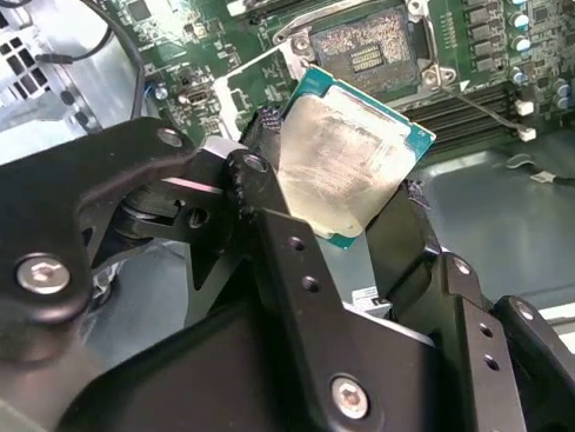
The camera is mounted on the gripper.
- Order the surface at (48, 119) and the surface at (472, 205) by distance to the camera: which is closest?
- the surface at (48, 119)
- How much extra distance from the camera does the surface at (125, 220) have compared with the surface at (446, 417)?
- 2.4 cm
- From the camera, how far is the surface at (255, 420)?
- 6.2 cm
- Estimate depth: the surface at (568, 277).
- 22.7 cm
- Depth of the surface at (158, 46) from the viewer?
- 29.0 cm
